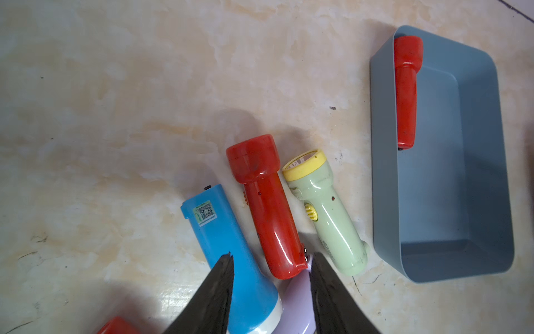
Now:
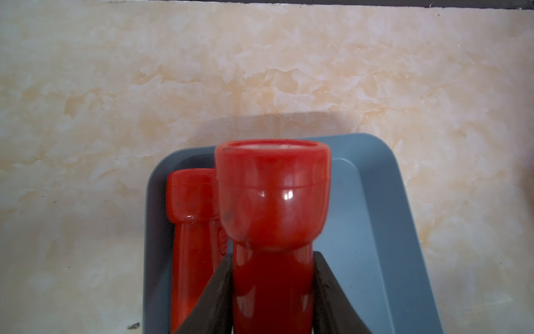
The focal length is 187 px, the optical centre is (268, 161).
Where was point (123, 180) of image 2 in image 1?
[330, 18]
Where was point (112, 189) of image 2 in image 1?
[325, 21]
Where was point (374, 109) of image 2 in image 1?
hidden
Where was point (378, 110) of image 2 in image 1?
hidden
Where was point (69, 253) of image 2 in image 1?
[300, 46]
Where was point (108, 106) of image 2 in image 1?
out of view
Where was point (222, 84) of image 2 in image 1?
out of view
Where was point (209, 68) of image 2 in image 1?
out of view
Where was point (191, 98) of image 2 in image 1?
out of view
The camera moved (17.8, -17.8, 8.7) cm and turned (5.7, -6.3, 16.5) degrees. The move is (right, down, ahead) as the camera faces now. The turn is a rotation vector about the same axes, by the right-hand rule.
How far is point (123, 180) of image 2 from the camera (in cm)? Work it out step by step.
In image 1: (330, 18)
Lens distortion: small, but non-square pixels can throw off triangulation
Depth by eye ≈ 15.5 cm
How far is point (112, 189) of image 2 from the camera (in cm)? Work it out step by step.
In image 1: (325, 21)
Lens distortion: small, but non-square pixels can throw off triangulation
Depth by eye ≈ 15.3 cm
